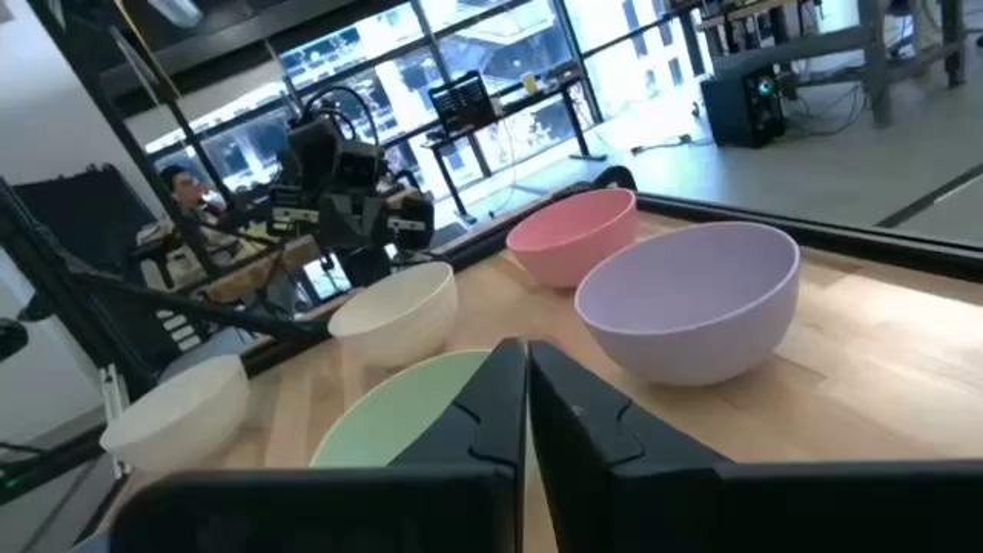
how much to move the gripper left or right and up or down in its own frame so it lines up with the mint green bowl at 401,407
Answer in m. 0.07 meters to the left, 0.16 meters down
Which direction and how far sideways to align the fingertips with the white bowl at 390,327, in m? 0.11 meters to the left
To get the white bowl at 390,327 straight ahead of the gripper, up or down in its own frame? down
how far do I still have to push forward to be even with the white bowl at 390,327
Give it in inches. 14 inches
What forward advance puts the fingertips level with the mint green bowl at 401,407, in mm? 205 millimeters
